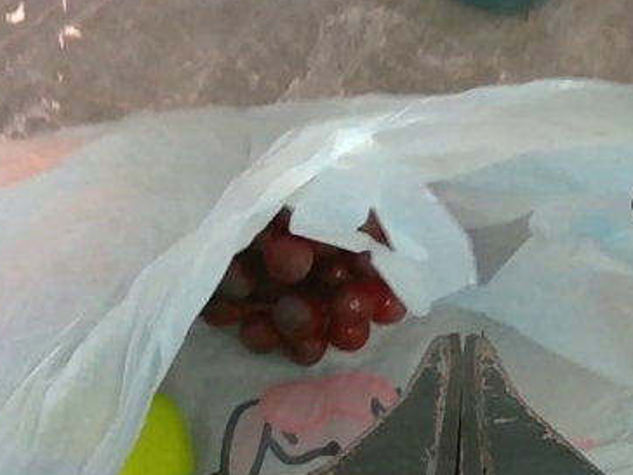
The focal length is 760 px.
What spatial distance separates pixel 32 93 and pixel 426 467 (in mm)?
353

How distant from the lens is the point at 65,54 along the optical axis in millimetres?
401

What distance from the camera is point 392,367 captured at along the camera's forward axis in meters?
0.36

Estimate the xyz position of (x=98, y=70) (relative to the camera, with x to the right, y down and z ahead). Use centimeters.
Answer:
(-10.4, -8.2, 40.1)

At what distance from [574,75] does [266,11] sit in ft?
0.63

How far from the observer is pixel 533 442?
0.286 feet

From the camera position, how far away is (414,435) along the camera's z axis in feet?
0.30

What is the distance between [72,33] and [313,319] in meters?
0.19

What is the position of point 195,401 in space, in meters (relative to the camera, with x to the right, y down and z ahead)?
(-0.050, 0.071, 0.342)

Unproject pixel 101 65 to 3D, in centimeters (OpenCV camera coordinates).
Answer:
(-10.3, -8.5, 40.3)

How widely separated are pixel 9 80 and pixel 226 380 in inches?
6.94

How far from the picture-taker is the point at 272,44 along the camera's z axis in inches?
16.83

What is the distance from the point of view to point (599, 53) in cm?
47.5

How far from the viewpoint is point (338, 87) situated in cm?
42.5

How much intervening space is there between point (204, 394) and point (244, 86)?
0.16 meters

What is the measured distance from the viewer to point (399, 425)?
0.10 metres

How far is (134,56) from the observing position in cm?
40.9
